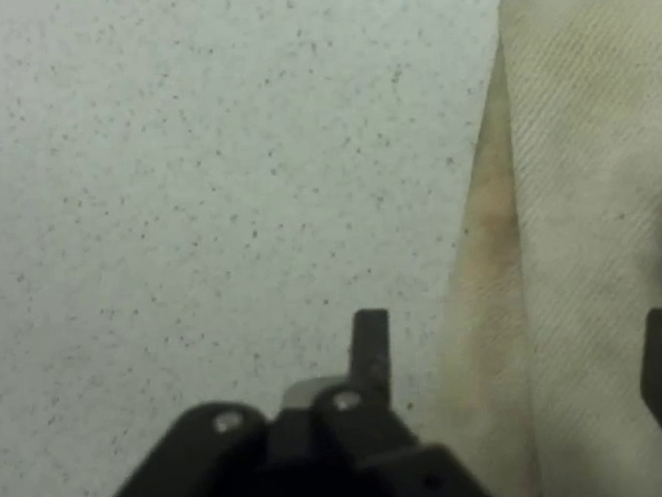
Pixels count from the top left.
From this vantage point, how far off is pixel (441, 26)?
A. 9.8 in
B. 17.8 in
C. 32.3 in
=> A
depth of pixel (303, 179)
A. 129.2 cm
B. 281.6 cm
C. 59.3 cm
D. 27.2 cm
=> D
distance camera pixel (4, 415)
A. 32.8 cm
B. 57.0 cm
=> A
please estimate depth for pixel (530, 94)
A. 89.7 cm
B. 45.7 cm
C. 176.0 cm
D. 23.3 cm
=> D
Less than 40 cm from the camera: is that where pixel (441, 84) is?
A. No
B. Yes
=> B
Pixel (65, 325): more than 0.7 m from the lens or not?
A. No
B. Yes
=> A
